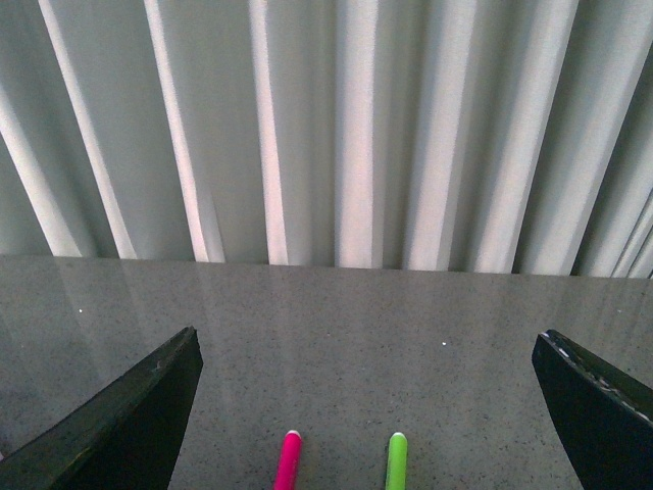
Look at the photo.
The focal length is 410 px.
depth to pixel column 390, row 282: 62.2 centimeters
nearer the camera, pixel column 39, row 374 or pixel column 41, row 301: pixel column 39, row 374
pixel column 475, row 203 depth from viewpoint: 63.2 centimeters
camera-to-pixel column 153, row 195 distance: 65.5 centimeters
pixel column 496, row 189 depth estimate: 58.1 centimeters
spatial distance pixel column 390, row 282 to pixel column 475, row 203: 18.2 centimeters
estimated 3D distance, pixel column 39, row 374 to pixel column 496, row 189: 63.1 centimeters
